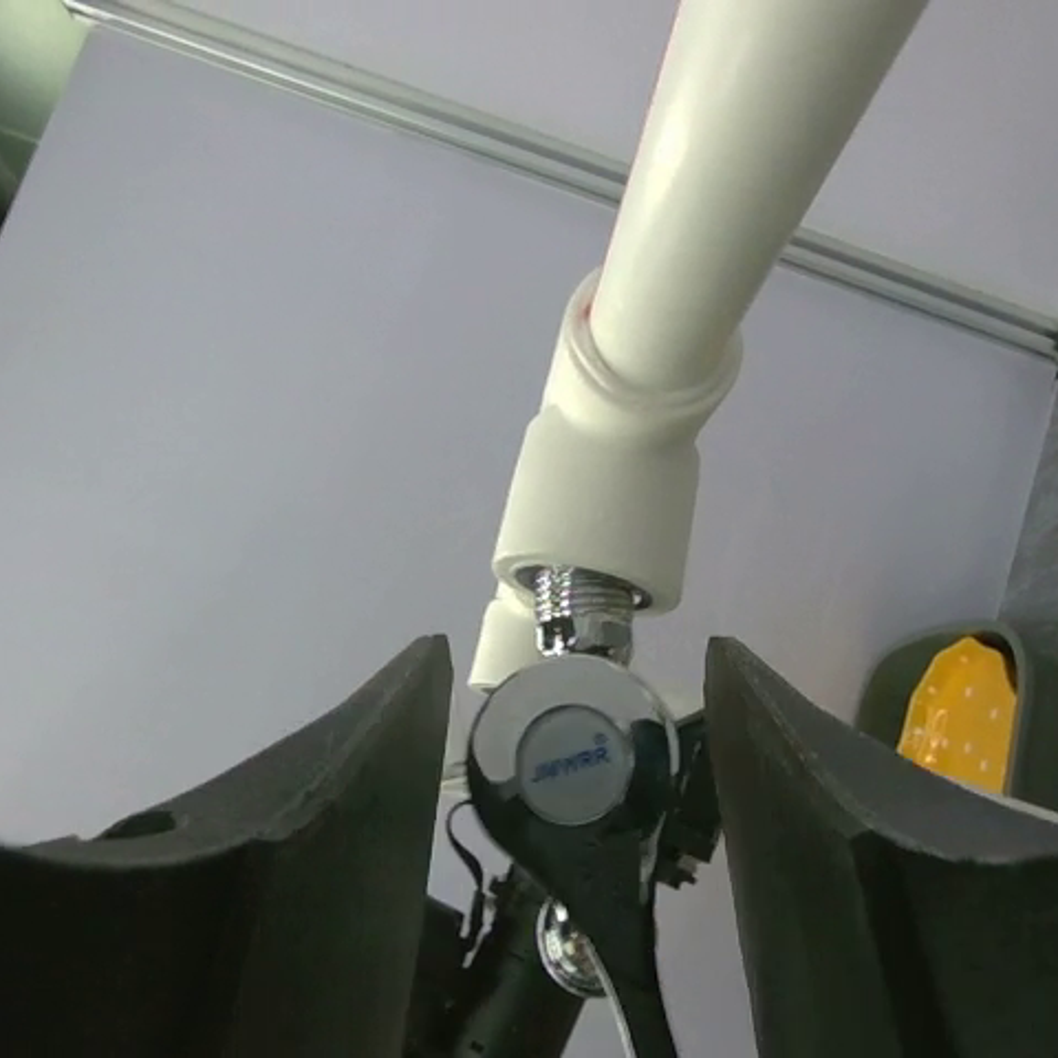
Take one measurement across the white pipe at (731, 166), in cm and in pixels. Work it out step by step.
Physical size ≈ 2.4 cm
Opposite edges: (649, 119), (806, 208)
Size in the image = √((806 − 649)² + (208 − 119)²) = 180 px
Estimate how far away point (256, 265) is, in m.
0.78
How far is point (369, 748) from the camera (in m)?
0.09
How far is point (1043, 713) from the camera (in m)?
0.55
